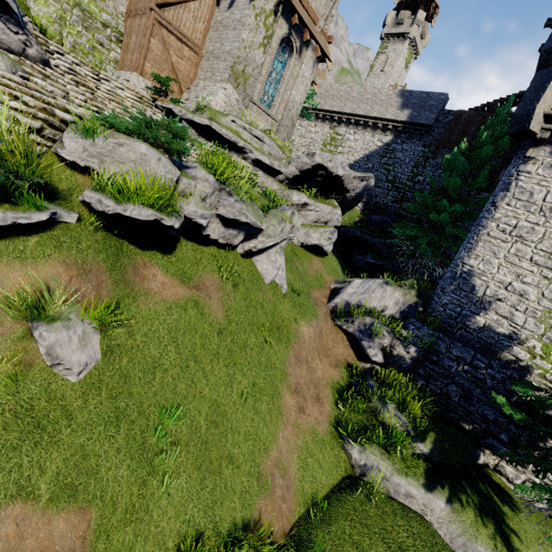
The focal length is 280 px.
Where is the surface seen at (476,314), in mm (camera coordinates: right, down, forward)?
(7549, 1445, 10391)

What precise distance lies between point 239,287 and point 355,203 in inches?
536

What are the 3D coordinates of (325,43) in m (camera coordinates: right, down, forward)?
(3.15, -14.78, 17.55)

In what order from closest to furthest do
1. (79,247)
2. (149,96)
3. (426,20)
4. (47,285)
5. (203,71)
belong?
(47,285)
(79,247)
(149,96)
(203,71)
(426,20)

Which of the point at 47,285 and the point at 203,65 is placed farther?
the point at 203,65

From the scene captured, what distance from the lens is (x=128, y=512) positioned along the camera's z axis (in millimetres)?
4566

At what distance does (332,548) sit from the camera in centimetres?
615

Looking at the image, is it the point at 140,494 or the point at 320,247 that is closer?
the point at 140,494

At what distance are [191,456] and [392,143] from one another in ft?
92.2

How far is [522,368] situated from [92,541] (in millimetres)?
12533

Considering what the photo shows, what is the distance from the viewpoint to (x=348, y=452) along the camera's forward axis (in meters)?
8.38

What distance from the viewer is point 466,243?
10914 millimetres

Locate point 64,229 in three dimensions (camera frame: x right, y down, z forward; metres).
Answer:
(-3.89, -0.85, 5.07)

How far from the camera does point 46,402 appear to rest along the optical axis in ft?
14.3

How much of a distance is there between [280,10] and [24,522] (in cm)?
2051

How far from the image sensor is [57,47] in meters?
10.4

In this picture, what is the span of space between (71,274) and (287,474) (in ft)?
22.3

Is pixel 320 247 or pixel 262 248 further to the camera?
pixel 320 247

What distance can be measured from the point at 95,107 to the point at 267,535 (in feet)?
46.8

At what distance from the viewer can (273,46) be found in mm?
15266

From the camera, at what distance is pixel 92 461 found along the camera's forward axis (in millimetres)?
4340

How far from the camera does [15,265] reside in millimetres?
4488

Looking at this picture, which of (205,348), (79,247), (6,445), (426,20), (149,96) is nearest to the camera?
(6,445)
